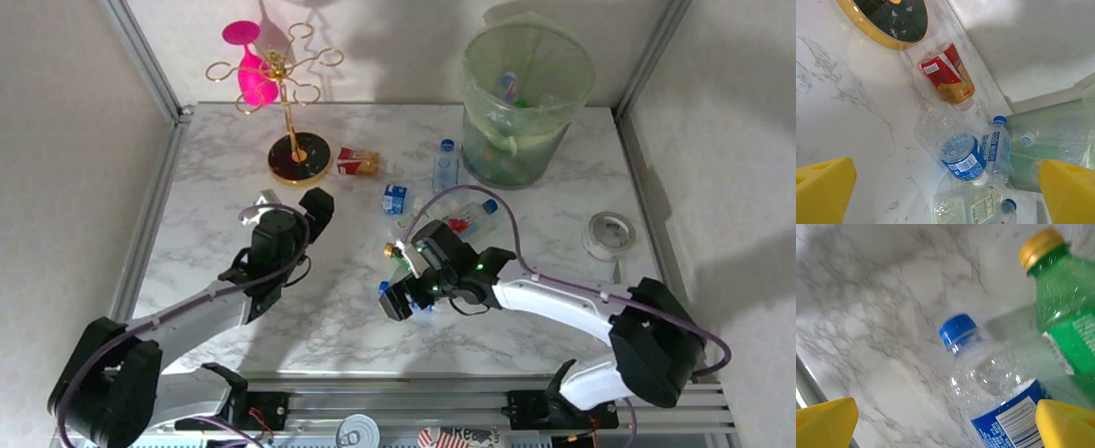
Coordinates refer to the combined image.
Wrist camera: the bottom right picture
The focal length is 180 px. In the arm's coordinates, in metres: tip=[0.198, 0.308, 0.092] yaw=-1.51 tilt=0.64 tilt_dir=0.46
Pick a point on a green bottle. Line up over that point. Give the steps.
Green bottle: pixel (1067, 322)
Going straight down, the gripper lands at: (971, 389)
Error right in the picture ≈ 0.065 m
Error up in the picture ≈ 0.047 m
Picture right, in the arm's axes = (cos(yaw), sin(yaw)) = (cos(-1.51), sin(-1.51)) = (0.061, -0.998)
Picture up, in the arm's axes = (-sin(yaw), cos(yaw)) = (0.998, 0.061)
Move = error right · picture right + error up · picture up = 0.065 · (0.061, -0.998) + 0.047 · (0.998, 0.061) = (0.051, -0.062) m
Target = tip + move = (0.198, 0.308) + (0.051, -0.062) = (0.249, 0.246) m
Length of the move = √(0.051² + (-0.062)²) = 0.080 m
Lined up before the move (within 0.02 m)? 0.080 ≥ 0.02, so no
